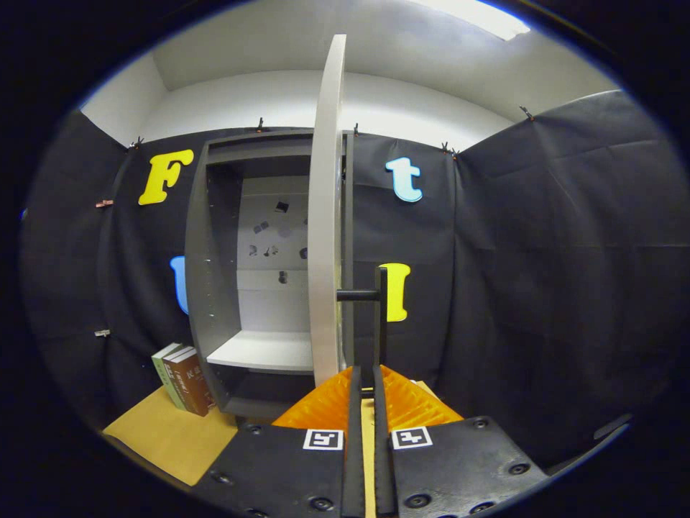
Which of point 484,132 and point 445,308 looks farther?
point 484,132

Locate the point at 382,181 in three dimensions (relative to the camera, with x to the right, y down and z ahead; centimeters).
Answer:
(9.8, -24.4, 61.1)

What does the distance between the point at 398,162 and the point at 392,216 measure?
0.659 ft

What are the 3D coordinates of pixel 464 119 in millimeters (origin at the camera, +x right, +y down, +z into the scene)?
(601, -859, 909)

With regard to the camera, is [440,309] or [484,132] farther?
[484,132]

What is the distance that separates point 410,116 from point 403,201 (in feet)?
1.958

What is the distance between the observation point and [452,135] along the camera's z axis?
861mm

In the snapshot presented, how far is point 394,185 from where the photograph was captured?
0.618 meters

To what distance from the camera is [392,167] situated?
0.622 meters

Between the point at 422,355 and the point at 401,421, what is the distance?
586 millimetres

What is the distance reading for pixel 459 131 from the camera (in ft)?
2.877

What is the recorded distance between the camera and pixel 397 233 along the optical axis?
60.2cm

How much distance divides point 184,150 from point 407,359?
41.96 inches

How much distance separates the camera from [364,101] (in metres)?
0.812

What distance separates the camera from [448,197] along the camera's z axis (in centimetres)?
65.4

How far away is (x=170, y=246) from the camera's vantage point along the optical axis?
59.6 cm

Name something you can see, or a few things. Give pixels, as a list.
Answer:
- grey cabinet [210, 252]
- white shelf [265, 350]
- black bar handle [380, 316]
- tan tabletop [172, 435]

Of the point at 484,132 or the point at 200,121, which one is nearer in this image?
the point at 200,121
